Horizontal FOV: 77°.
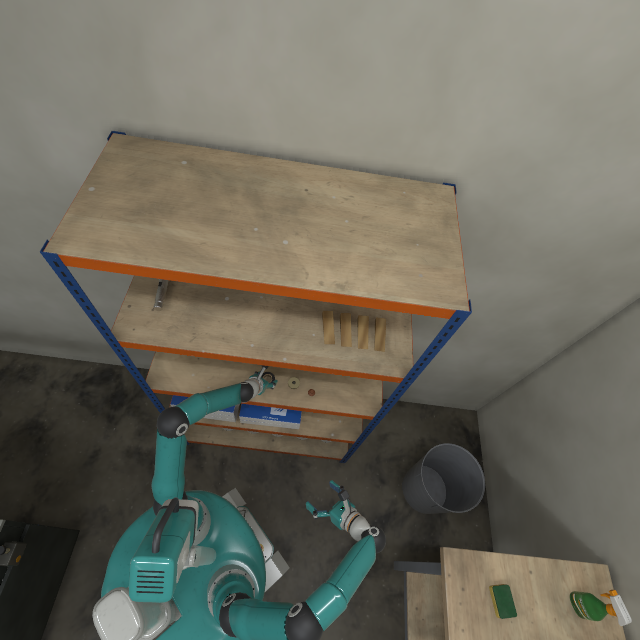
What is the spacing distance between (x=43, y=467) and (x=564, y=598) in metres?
2.617

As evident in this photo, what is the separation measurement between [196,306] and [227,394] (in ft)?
1.039

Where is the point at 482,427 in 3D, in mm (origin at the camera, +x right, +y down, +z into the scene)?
(1082, 716, 2648)

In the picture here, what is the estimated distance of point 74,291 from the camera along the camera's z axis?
1022mm

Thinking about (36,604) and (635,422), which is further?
(36,604)

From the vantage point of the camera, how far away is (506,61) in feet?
2.916

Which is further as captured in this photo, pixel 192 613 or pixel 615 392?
pixel 615 392

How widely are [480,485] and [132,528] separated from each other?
166.7 cm

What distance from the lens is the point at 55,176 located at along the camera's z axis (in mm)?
1292

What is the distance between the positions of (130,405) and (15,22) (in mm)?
2074

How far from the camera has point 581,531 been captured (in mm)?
1684

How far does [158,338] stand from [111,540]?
60.55 inches

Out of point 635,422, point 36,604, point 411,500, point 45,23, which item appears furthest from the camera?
point 411,500

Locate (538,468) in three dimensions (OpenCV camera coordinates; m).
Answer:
(1.110, 0.754, 2.019)

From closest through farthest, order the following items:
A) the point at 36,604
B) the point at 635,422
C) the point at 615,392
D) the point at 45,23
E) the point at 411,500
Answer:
1. the point at 45,23
2. the point at 635,422
3. the point at 615,392
4. the point at 36,604
5. the point at 411,500

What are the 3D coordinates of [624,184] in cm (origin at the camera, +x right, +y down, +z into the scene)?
(86.5, -38.5, 112.9)

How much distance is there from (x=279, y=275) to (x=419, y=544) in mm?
2064

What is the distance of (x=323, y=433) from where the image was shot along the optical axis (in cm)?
203.4

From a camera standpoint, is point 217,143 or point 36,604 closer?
point 217,143

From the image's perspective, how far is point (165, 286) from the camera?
1349 mm

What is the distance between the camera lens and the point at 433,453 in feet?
7.514

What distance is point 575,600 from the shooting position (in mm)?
1421

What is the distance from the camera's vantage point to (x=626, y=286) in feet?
4.932
